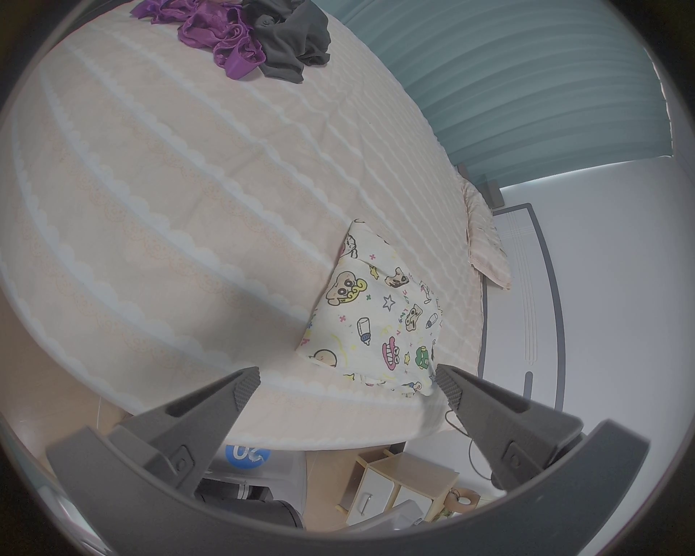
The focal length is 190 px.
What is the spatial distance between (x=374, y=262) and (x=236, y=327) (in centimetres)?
18.5

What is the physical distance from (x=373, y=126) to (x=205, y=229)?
18.02 inches

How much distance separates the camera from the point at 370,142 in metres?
0.364

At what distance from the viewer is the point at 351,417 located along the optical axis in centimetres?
23.3

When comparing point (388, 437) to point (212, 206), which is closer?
point (212, 206)

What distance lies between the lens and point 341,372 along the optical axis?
8.88 inches

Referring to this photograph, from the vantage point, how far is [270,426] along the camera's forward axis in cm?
16.0

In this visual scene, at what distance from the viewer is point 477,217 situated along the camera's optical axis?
2.916 feet

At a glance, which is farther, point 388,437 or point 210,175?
point 388,437

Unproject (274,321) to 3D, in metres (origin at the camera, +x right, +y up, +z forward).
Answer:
(-0.075, -0.045, 0.185)

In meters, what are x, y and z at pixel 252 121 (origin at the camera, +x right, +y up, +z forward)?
(-0.124, 0.207, 0.186)

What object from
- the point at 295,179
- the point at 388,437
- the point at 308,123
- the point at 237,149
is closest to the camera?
the point at 237,149

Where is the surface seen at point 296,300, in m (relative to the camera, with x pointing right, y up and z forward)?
(-0.056, -0.025, 0.207)

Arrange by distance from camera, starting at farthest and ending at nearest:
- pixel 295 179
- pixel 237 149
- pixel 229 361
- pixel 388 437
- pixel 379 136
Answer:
pixel 379 136, pixel 388 437, pixel 295 179, pixel 237 149, pixel 229 361

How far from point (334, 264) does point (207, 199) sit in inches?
6.66

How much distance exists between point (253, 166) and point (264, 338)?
0.194 meters

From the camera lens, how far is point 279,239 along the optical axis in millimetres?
202

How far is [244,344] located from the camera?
161 millimetres

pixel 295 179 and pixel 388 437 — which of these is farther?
pixel 388 437

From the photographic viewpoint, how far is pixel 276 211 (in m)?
0.203

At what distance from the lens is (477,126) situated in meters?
0.939

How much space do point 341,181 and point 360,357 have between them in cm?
26.0

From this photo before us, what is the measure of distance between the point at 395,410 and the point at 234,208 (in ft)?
1.329
